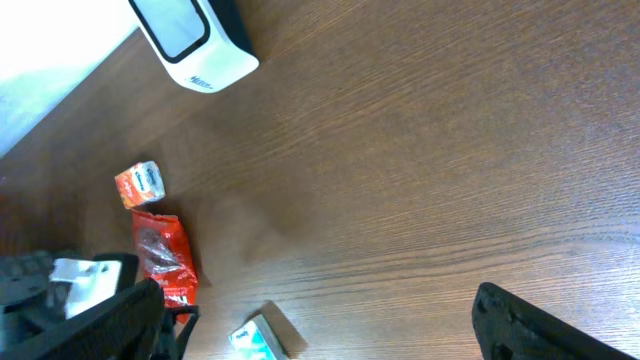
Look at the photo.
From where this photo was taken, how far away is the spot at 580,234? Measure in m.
Approximately 0.261 m.
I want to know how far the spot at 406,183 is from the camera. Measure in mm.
Approximately 318 mm.
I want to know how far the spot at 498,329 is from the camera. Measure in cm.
Approximately 8.2 cm.
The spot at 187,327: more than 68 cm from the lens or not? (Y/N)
N.
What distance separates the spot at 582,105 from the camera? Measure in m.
Approximately 0.248 m.
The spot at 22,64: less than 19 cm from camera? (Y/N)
N.
